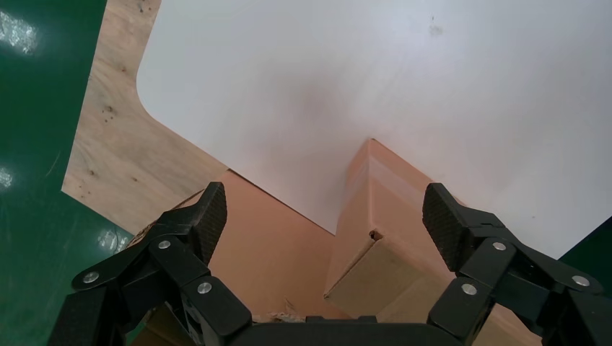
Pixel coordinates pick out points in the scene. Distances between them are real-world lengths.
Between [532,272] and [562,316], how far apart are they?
0.050 feet

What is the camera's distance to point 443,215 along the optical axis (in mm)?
137

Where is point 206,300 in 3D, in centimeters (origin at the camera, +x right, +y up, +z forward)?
(-2.6, -3.2, 8.1)

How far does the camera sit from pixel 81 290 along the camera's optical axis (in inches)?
3.40

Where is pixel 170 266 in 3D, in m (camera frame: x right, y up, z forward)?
(-0.041, -0.027, 0.094)

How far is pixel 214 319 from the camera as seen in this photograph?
7.6 centimetres

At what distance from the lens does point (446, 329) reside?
0.072 m

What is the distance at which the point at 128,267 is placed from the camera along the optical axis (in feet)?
0.322

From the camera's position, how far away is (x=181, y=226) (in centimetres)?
11.7

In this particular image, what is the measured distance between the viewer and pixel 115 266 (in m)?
0.097

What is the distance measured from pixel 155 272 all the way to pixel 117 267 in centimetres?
1.1

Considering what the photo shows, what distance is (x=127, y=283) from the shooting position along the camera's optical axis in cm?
9.5

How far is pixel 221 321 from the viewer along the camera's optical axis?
75mm

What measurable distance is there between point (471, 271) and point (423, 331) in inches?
1.22

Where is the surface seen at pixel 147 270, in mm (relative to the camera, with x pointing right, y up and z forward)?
(-52, -31, 102)
